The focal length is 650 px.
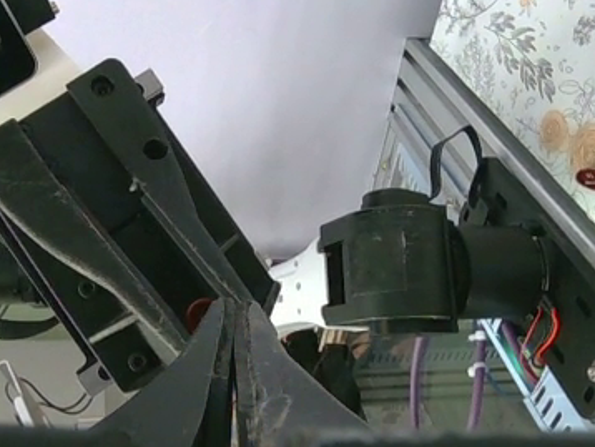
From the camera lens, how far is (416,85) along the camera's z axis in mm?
652

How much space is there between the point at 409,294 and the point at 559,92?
6.91 inches

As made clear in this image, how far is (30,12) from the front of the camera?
0.23 m

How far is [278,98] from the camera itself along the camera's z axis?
0.68m

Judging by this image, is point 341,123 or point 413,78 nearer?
point 413,78

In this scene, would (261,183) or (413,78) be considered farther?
(261,183)

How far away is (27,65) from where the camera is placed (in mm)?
231

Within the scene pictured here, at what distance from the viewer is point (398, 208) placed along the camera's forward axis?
395mm

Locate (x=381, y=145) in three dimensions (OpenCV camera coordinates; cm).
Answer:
(9.3, -8.7, 74.2)

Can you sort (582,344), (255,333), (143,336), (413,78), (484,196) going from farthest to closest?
(413,78), (484,196), (582,344), (143,336), (255,333)

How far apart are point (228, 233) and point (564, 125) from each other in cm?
29.1

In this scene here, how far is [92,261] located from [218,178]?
1.791 ft

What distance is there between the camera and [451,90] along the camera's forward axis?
58.2 centimetres

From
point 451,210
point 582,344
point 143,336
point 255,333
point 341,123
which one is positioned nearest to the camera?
point 255,333

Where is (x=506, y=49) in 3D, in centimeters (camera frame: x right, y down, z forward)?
(15.5, -13.0, 50.1)

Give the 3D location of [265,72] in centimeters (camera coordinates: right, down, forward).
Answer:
(-3.3, -15.2, 65.8)

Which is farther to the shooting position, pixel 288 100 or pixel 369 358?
pixel 369 358

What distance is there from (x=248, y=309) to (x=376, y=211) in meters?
0.27

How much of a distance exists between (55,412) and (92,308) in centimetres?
61.6

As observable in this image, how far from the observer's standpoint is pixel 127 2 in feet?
1.92

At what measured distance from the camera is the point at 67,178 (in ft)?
0.69

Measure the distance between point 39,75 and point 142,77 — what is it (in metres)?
0.04

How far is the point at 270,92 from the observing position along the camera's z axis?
2.210 ft
